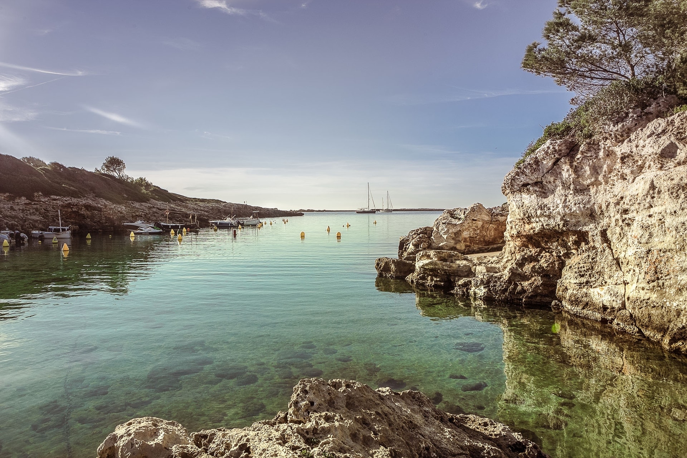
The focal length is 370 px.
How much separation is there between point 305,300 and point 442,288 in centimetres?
589

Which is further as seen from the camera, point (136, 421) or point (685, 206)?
point (685, 206)

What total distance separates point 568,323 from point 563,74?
10.3 meters

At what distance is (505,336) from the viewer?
1036cm

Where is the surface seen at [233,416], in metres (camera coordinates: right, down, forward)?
(-1.81, 3.10, 6.17)

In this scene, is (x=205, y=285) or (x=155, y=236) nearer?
(x=205, y=285)

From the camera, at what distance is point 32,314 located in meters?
12.5

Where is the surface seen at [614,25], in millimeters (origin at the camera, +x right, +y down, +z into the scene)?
(10280, -7691, 14164)

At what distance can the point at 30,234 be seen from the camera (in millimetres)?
48500

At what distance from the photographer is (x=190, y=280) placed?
18984 mm

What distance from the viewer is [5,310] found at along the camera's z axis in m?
13.0

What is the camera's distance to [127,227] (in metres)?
65.6

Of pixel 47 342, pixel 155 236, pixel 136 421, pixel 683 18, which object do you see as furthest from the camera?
pixel 155 236

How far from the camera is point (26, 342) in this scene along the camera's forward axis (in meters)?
9.80

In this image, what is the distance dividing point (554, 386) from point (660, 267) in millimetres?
4092

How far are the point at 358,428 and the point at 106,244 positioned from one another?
44137 mm

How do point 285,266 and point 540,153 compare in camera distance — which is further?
point 285,266

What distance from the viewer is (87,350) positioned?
9.28 meters

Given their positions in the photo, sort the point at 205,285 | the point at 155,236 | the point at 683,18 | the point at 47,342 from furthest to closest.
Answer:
the point at 155,236 > the point at 205,285 > the point at 683,18 > the point at 47,342

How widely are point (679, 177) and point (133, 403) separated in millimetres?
12008

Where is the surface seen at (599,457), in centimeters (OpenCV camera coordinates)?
(340, 303, 496)

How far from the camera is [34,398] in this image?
6.76m

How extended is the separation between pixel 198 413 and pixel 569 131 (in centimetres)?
1503
